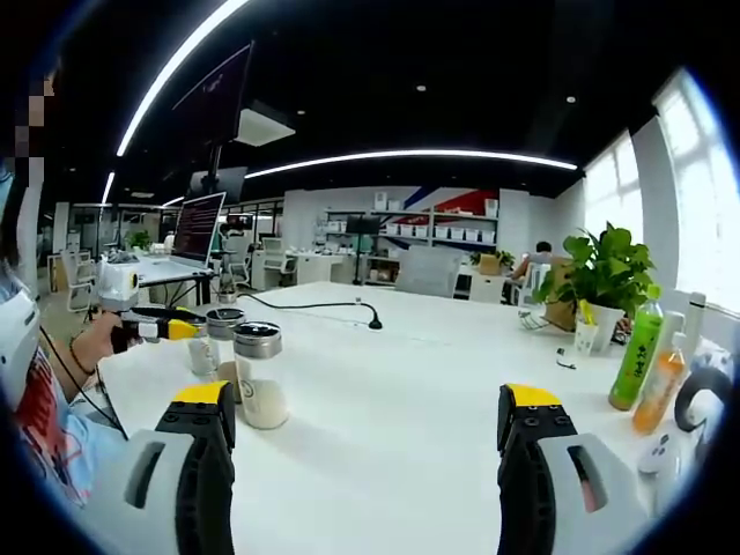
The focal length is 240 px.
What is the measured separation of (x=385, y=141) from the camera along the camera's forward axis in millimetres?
3473

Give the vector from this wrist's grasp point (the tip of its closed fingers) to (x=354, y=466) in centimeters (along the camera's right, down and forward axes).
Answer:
(-2.5, 13.6, 6.3)

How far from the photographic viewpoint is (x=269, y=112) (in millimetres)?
2354

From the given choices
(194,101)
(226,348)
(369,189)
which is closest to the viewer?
(226,348)

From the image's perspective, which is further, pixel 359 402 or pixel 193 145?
pixel 193 145

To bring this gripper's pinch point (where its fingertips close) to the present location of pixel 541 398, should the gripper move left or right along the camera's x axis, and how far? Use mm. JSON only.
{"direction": "right", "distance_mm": 68}

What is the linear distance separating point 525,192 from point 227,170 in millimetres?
5248

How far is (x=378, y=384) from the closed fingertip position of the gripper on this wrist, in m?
0.264

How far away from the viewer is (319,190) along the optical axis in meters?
5.377

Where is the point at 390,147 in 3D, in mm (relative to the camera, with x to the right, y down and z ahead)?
(376, -2173, 3688)

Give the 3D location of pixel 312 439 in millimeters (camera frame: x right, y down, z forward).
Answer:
(-62, 184, 225)

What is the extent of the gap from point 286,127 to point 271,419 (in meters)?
3.401

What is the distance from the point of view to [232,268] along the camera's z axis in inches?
100.10

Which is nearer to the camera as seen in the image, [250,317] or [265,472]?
[265,472]

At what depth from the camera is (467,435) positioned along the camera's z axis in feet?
0.776

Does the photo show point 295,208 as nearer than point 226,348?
No

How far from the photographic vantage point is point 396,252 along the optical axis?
5.326 meters

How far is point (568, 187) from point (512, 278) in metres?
2.999

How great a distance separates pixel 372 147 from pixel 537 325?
3876mm

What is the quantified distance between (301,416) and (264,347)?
12.0 centimetres

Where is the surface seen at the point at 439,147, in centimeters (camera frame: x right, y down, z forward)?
(117.7, -211.1, 346.5)

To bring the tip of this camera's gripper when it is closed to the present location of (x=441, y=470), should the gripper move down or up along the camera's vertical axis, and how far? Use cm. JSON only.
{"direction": "down", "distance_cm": 14.4}

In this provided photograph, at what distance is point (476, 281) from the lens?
2711mm

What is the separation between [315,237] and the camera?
17.784ft

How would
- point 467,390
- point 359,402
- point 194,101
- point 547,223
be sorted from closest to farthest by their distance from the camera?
point 359,402
point 467,390
point 194,101
point 547,223

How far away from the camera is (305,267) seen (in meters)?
3.618

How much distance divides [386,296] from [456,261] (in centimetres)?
64.9
